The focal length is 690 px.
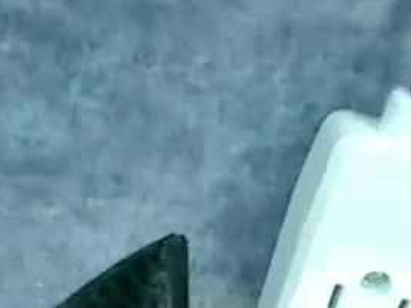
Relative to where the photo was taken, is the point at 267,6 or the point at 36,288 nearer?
the point at 267,6

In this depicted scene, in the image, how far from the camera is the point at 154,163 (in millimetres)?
132

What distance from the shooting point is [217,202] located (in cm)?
13.5

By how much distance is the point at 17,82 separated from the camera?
0.420ft

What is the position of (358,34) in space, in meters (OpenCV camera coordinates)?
(0.027, -0.021, 0.122)

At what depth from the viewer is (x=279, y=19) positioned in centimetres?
12.2

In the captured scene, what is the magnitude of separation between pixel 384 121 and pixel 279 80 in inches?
0.81

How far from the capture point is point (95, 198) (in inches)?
5.35

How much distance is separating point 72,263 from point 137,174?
0.02m

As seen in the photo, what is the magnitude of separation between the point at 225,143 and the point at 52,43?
36 mm

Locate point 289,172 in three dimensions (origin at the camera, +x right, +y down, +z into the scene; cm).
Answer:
(1.6, 0.4, 13.2)

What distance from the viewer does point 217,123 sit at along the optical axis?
12.9 centimetres

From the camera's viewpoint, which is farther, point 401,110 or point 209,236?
point 209,236

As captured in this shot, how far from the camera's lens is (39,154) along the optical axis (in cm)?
13.3

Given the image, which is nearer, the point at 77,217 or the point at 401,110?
the point at 401,110

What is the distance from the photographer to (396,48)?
12.3 cm

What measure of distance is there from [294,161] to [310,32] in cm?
2.5

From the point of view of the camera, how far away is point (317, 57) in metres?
0.12

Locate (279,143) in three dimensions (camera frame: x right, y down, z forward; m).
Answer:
(0.014, -0.002, 0.130)

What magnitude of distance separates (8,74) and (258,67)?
4.5 cm
